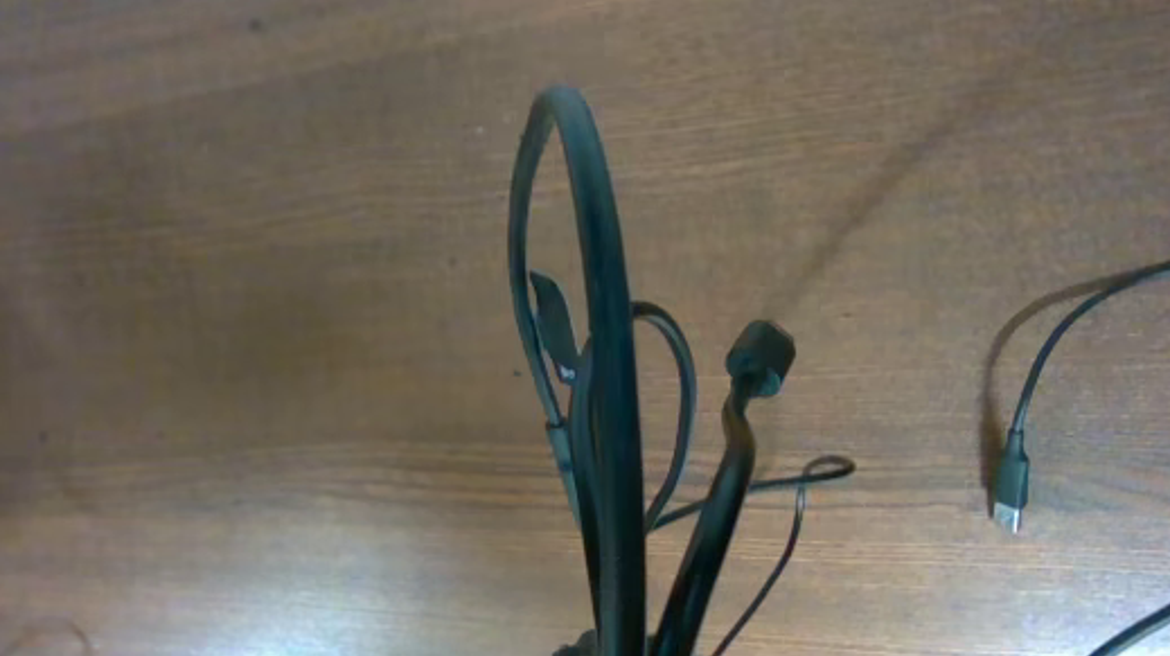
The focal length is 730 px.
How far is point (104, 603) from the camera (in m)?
0.52
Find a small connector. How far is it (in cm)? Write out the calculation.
Pixel: (1013, 472)
Edges: (1007, 528), (1013, 431)
Apparent size = √((1013 - 1007)² + (528 - 431)²) = 97 px
True size ≈ 4.7 cm
Distance from the camera = focal length · true size / apparent size = 730 · 4.7 / 97 = 35.4 cm
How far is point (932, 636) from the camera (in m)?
0.36
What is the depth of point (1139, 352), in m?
0.33
